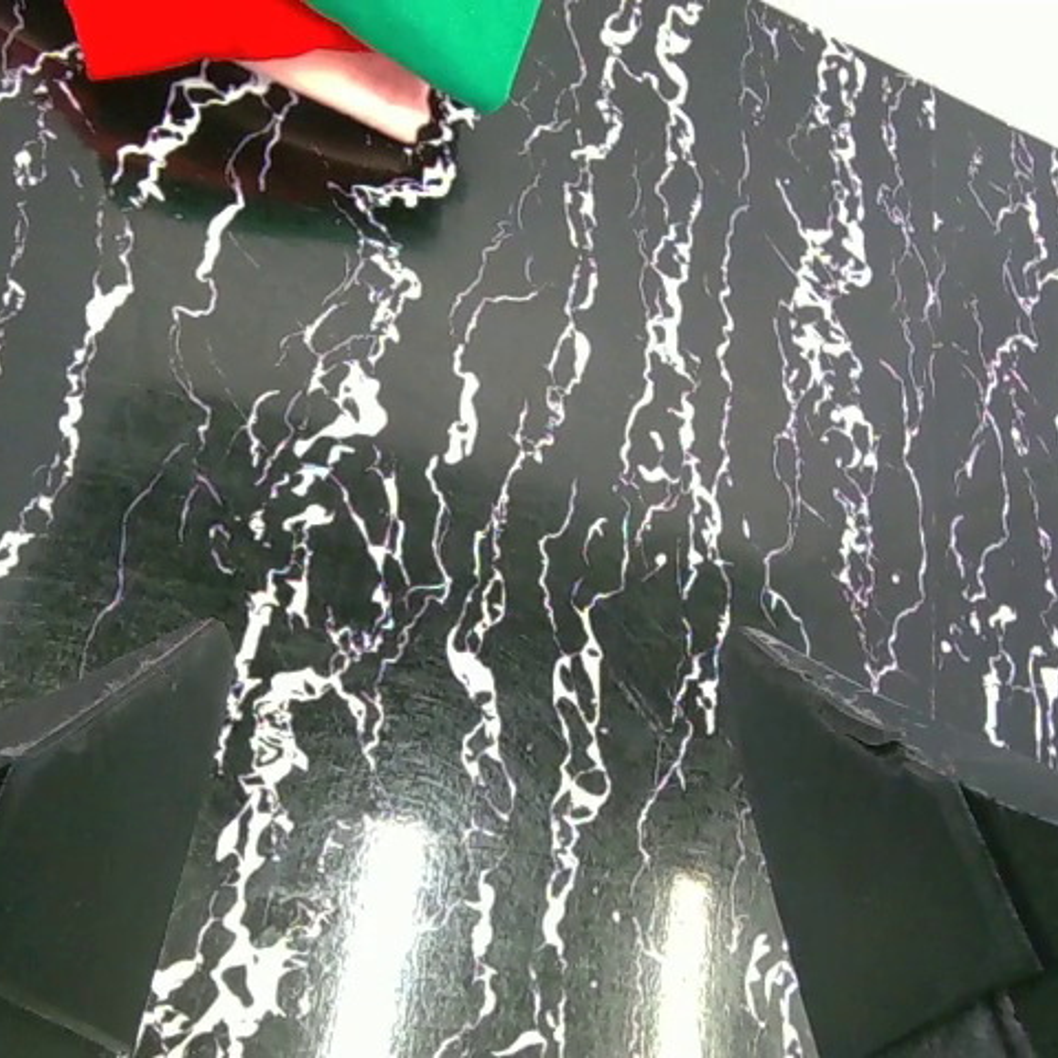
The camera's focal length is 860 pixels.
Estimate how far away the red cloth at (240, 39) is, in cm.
40.0
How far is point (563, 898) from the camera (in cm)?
38.5
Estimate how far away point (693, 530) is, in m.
0.463
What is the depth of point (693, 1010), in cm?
39.0
